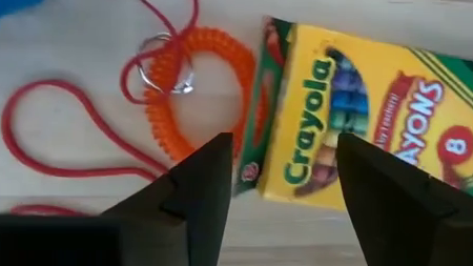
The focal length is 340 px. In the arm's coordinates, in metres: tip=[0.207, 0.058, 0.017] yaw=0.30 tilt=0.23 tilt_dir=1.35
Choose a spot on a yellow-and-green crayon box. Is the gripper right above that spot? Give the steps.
Yellow-and-green crayon box: pixel (378, 124)
Going straight down, the gripper lands at: (274, 126)
Gap right in the image ≈ 0.043 m
Gap up in the image ≈ -0.001 m
Image right, in the arm's axes = (cos(yaw), sin(yaw)) = (cos(0.30), sin(0.30)) = (0.955, 0.296)
Image up, in the arm's axes = (-sin(yaw), cos(yaw)) = (-0.296, 0.955)
Move = gap right × image right + gap up × image up = 0.043 × (0.955, 0.296) + (-0.001) × (-0.296, 0.955) = (0.041, 0.012) m
Goal = tip + move = (0.207, 0.058) + (0.041, 0.012) = (0.248, 0.070) m
Distance to move = √(0.041² + 0.012²) = 0.043 m
Lined up (within 0.02 m)? 0.043 ≥ 0.02, so no
